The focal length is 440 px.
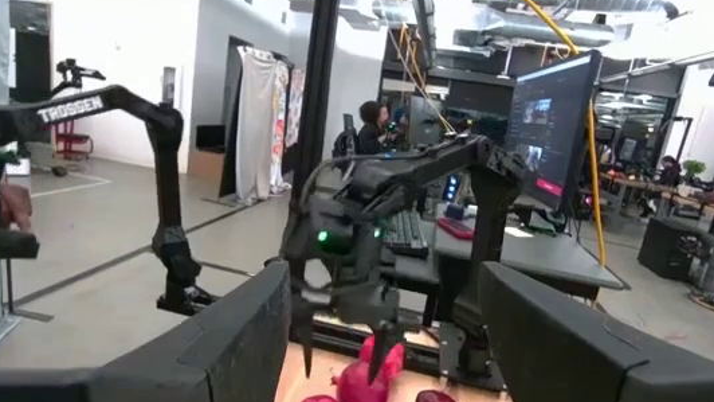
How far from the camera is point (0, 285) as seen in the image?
206.1 centimetres

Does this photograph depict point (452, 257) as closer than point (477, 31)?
Yes

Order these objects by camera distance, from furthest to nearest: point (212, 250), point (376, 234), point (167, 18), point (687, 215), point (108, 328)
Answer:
point (167, 18)
point (687, 215)
point (212, 250)
point (108, 328)
point (376, 234)

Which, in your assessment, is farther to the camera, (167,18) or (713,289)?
(167,18)

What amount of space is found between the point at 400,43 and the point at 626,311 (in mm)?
3804

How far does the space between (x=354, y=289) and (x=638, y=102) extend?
19.688 feet

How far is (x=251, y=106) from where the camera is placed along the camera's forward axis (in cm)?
503.2

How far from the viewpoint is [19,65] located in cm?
504.8

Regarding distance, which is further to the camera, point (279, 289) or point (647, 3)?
point (647, 3)

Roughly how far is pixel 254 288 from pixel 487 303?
2.08 inches

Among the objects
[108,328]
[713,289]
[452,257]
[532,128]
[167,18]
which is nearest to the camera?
[452,257]

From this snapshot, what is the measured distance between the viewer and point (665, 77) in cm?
515.5

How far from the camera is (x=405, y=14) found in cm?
542.5

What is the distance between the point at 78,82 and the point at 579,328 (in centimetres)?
615.1

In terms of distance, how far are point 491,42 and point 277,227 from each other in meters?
3.503

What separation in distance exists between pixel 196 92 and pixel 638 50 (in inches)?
211.12

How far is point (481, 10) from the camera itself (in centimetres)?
508.2

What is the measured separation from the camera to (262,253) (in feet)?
11.654

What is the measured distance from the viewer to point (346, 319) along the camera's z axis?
1.710ft

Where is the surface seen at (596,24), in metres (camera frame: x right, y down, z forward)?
(2.842, -2.087, 5.168)

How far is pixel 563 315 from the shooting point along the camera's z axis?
75 mm

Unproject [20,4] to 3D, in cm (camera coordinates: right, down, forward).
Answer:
(-393.9, -229.6, 497.5)

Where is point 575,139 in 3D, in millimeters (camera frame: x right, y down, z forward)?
(492, -139, 984)
